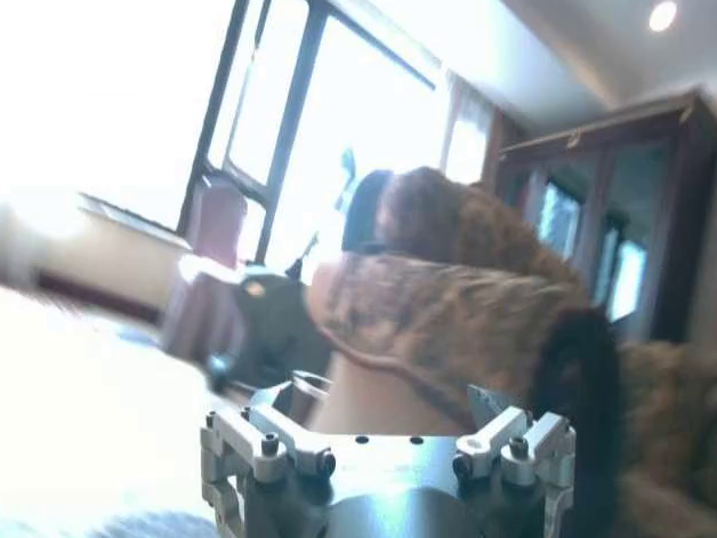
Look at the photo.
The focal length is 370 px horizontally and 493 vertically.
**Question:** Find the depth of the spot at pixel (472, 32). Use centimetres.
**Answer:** 263.5 centimetres

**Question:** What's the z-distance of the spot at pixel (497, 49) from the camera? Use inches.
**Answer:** 104.7 inches

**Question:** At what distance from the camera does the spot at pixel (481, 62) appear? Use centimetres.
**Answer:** 288.1 centimetres

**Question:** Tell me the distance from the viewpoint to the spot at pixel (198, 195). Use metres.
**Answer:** 2.563 metres

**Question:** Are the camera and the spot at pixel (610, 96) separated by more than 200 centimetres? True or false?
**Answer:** true

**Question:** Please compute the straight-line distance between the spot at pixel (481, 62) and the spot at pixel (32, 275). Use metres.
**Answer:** 3.239 metres

